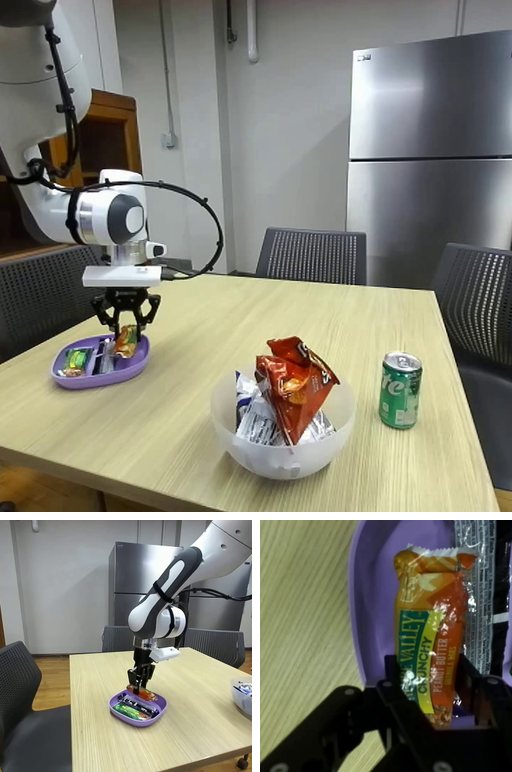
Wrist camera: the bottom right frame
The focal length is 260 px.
How far off is the orange wrapper located at (x=430, y=631) from point (x=273, y=557)?
A. 2.6 in
B. 4.6 in
C. 8.1 in
D. 14.4 in
Answer: B
Estimate how far from the lens the dark wrapper located at (x=482, y=600) is.
A. 2.8 in
B. 6.8 in
C. 4.4 in
Answer: B
Let me know the depth of point (x=263, y=654).
A. 7.6 in
B. 15.7 in
Answer: A
Checking: how far is point (x=291, y=596) from my camera right now?
A. 4.0 in
B. 7.1 in
C. 2.3 in
Answer: B
Taking depth into account, what's the distance between point (x=333, y=707) and the dark wrapper located at (x=482, y=600)?
A. 4.8 in
B. 14.0 in
C. 8.2 in
Answer: A
Quick one: point (x=333, y=707) or the orange wrapper located at (x=430, y=631), which is farther out from the camera?
A. the orange wrapper located at (x=430, y=631)
B. point (x=333, y=707)
Answer: A
what depth is point (x=314, y=625) at
A. 7.5 in
B. 1.9 in
C. 1.0 in
D. 3.8 in
Answer: A
